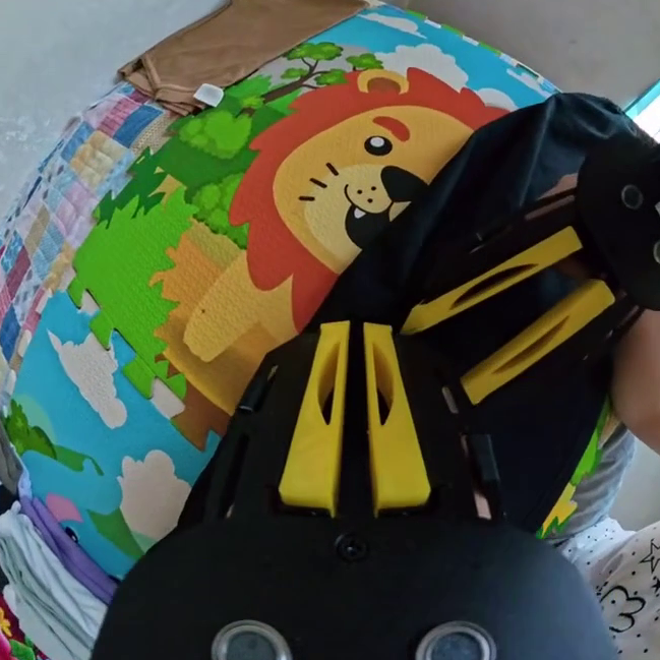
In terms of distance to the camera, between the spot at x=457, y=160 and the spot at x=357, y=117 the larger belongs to the spot at x=357, y=117.
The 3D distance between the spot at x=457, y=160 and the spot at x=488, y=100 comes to 7.2 inches.
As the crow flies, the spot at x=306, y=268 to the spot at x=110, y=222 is 11.4 inches.
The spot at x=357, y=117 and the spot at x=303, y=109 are 2.9 inches apart.
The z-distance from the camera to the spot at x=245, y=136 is 12.3 inches.
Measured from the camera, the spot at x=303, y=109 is 12.3 inches away.
